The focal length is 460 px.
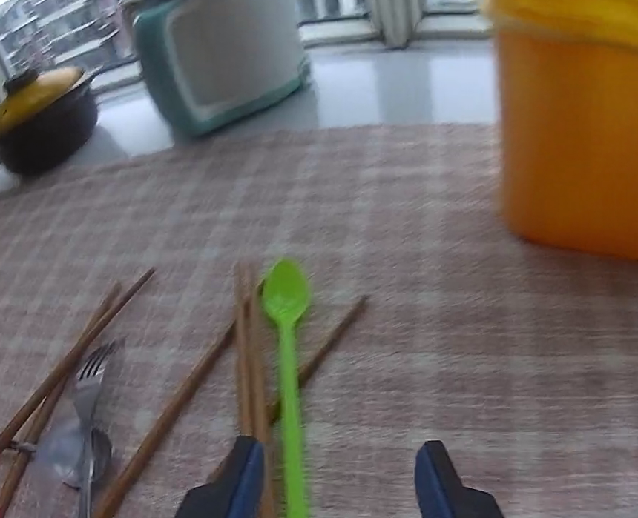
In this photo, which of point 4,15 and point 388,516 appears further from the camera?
point 4,15

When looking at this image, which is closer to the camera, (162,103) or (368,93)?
(162,103)

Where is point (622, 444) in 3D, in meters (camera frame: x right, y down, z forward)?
(0.136, 0.078, 0.159)

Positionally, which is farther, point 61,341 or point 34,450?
point 61,341

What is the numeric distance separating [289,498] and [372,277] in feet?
0.424

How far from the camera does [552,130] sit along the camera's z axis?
0.629ft

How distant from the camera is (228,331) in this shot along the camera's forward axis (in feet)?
0.810

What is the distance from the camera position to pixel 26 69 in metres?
0.453

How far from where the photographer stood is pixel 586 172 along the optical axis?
7.79 inches

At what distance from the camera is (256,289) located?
26.3 cm

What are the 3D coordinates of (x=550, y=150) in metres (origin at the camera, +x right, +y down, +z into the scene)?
(0.112, -0.057, 0.200)

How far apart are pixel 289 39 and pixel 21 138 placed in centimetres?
32.5

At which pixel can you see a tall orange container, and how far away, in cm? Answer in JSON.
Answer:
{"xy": [605, 118], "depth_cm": 17.1}

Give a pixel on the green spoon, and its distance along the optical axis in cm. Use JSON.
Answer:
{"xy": [290, 393], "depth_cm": 20.5}

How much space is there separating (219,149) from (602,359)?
1.119ft

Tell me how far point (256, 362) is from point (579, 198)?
189 mm

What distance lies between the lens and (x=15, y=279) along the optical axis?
0.341 m

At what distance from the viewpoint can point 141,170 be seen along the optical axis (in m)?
0.407

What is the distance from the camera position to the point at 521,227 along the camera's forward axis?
249 millimetres
